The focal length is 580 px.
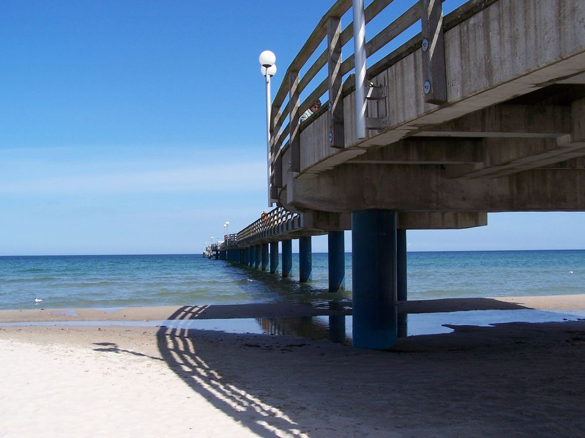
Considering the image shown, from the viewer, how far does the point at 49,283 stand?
40345 mm

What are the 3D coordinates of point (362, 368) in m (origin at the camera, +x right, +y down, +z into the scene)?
(1.09, 2.34, 9.09)

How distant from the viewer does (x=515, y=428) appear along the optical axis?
5.79 metres

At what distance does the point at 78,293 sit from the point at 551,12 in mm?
29956

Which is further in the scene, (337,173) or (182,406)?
(337,173)

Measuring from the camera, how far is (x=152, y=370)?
351 inches

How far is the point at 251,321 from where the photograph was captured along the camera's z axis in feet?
56.4

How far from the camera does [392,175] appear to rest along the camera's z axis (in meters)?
10.5

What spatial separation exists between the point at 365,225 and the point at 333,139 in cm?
394

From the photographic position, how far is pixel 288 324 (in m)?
16.2

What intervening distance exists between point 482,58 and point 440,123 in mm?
1445

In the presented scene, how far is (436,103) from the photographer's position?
4.96m

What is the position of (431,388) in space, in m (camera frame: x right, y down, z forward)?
(1.82, 2.22, 7.62)

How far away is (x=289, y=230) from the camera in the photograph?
24.3 meters

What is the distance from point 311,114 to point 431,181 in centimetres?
280

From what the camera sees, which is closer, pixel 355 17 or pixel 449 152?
pixel 355 17

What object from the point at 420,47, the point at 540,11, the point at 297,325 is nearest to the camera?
the point at 540,11

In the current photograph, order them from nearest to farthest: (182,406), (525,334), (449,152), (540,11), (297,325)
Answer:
(540,11) < (182,406) < (449,152) < (525,334) < (297,325)

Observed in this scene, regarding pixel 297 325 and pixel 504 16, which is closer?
pixel 504 16

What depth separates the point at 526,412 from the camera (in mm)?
6378

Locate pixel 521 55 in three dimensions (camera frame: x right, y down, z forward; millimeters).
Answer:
(1630, -1167, 4139)

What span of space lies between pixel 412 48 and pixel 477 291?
28316mm

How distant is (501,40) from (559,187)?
7.59 metres
